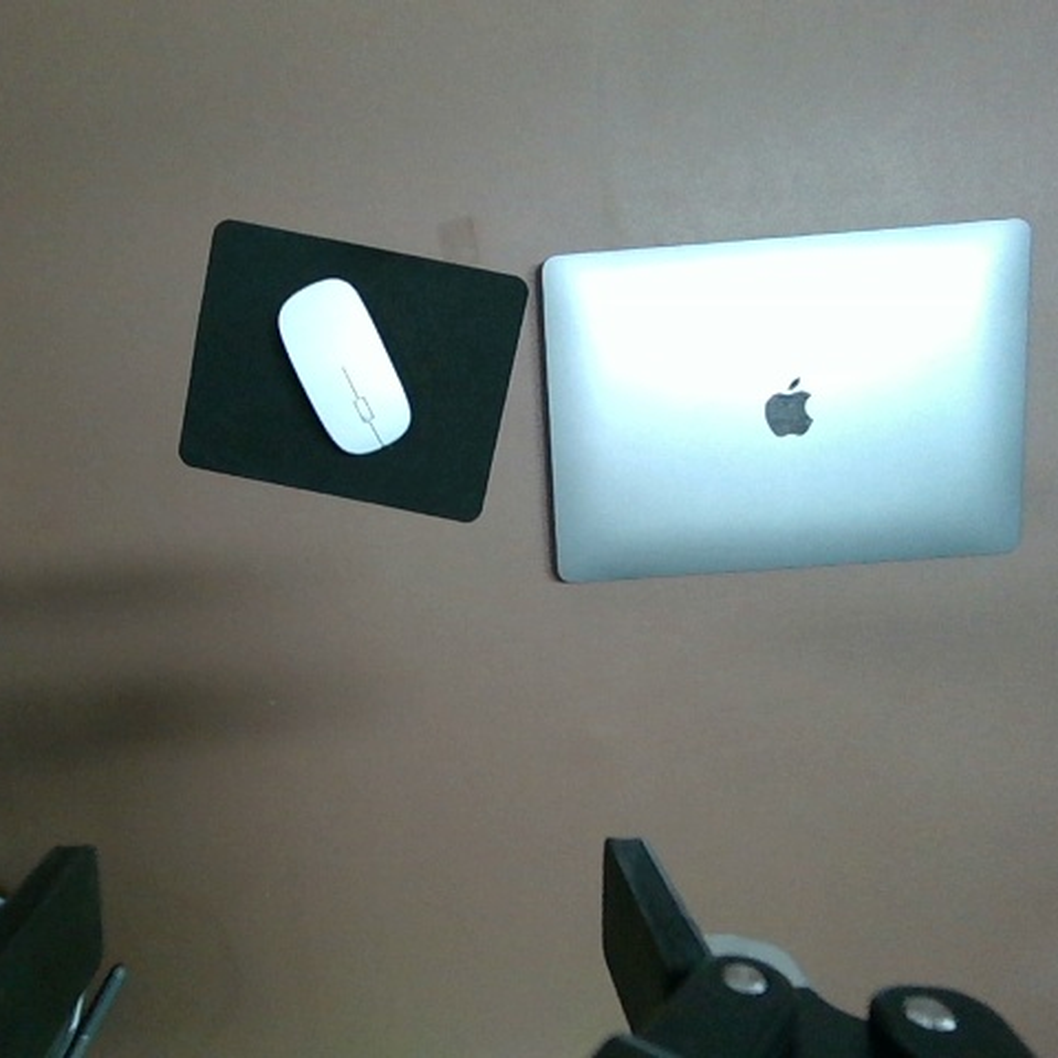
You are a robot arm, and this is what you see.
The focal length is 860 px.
Taking its longest dimension, the laptop measures about 30.0 cm.
Edge to edge, the laptop spans 20.8 cm.
